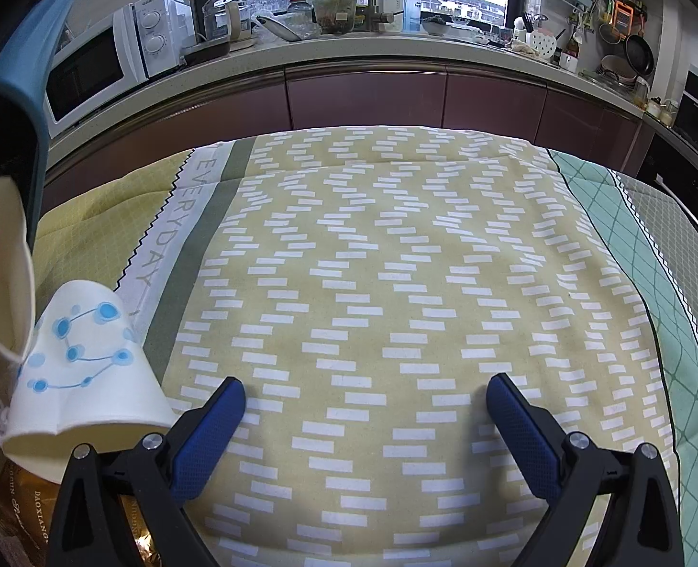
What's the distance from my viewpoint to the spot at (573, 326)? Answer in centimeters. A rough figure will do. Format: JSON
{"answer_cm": 12}
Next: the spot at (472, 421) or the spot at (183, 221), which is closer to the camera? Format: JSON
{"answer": "spot at (472, 421)"}
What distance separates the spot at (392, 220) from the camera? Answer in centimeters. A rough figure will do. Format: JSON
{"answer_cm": 17}
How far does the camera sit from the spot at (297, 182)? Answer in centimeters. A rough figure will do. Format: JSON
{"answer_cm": 20}
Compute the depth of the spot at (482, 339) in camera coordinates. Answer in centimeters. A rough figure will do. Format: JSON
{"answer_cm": 12}
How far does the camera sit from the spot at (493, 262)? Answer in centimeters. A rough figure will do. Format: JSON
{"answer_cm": 15}
